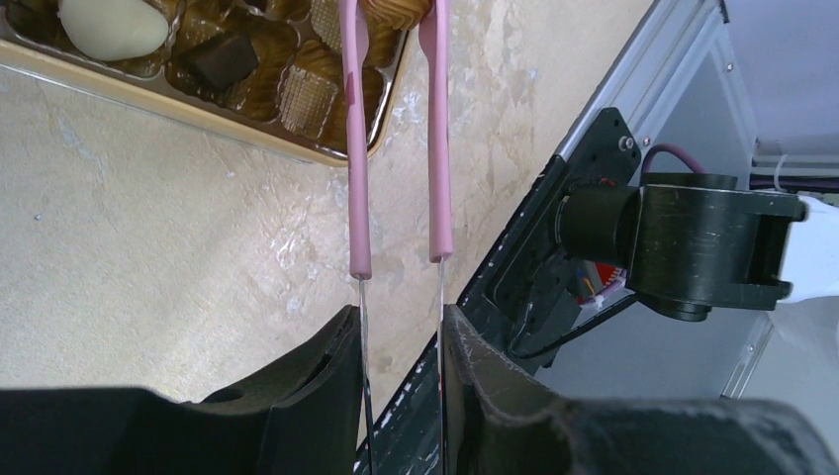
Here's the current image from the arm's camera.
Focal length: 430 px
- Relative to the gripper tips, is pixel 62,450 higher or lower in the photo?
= lower
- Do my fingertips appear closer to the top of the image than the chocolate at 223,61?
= no
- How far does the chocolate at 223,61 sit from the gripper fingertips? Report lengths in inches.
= 5.2
